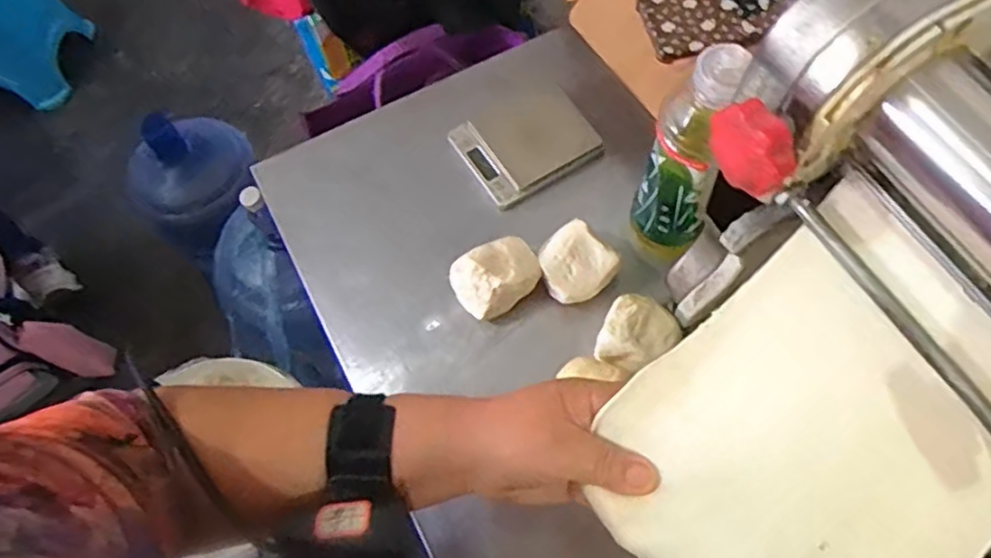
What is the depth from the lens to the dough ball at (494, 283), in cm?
60.8
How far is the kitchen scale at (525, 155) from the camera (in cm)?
67.2
